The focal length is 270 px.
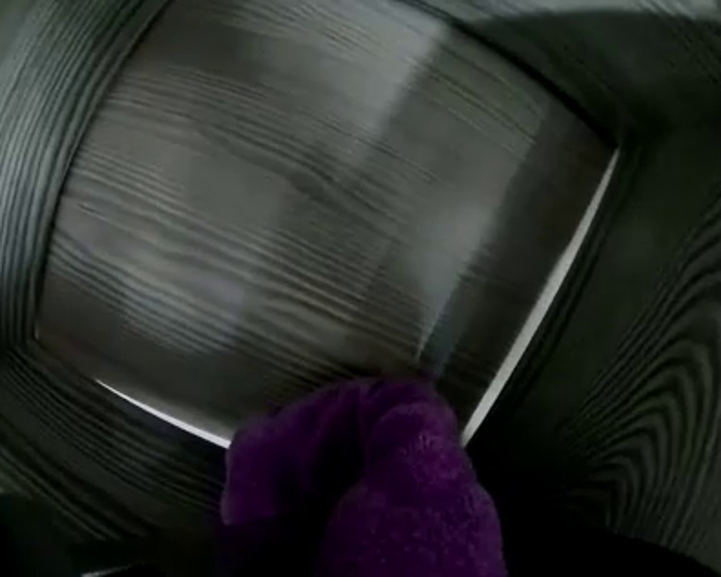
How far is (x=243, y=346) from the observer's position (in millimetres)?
148

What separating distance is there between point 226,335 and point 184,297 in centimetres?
3.8

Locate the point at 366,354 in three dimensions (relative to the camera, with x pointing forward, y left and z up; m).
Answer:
(0.142, -0.003, -0.034)

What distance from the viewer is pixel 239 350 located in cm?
14.8

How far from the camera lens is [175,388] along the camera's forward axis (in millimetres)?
150

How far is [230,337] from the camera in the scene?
149 mm

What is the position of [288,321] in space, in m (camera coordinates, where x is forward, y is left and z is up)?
(0.146, 0.038, -0.016)

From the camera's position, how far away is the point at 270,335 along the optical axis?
0.479 feet

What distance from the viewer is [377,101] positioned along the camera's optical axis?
0.132 metres

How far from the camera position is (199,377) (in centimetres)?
15.0

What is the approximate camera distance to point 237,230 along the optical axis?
0.142 metres

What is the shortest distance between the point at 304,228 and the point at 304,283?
28mm

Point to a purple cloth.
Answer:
[379,514]

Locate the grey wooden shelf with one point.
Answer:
[294, 197]

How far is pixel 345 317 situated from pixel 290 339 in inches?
1.25
